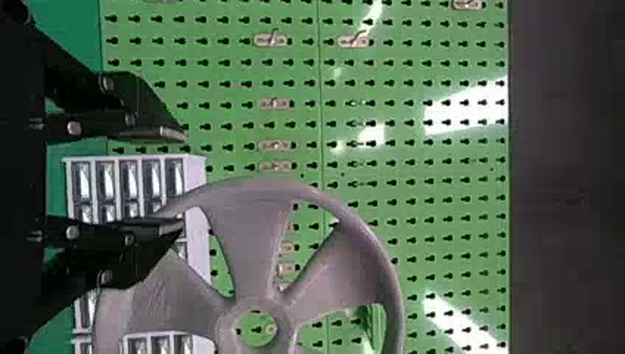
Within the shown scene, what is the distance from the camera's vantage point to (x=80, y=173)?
22.71 inches

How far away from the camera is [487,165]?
2.691ft

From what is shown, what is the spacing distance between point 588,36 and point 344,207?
1.049 metres

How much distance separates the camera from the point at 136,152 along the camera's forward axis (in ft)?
2.405

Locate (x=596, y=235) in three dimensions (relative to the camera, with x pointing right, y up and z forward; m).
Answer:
(0.844, -0.166, 0.935)

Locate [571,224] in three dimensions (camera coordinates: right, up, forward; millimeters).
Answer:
(763, -134, 925)

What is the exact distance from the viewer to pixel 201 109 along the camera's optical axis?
740 mm

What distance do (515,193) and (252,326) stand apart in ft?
2.629

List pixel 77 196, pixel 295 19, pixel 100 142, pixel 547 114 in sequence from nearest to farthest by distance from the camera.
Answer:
pixel 77 196 → pixel 100 142 → pixel 295 19 → pixel 547 114

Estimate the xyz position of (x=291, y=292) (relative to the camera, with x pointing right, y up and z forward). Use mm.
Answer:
(-20, -111, 311)

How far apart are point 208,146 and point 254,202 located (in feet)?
1.647

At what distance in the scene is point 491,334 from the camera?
0.838m

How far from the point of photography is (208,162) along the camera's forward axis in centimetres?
74.7

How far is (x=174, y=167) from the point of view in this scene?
0.596m

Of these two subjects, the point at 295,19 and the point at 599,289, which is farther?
the point at 599,289

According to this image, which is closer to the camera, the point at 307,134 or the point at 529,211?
the point at 307,134

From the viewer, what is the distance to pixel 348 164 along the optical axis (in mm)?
798

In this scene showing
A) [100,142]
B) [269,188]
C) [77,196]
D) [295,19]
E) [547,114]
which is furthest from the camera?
[547,114]

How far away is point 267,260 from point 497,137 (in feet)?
2.484

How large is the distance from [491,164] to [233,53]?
70.3cm

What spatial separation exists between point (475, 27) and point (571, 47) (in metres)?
0.329

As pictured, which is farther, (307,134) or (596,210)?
(596,210)

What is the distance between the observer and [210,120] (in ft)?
2.439
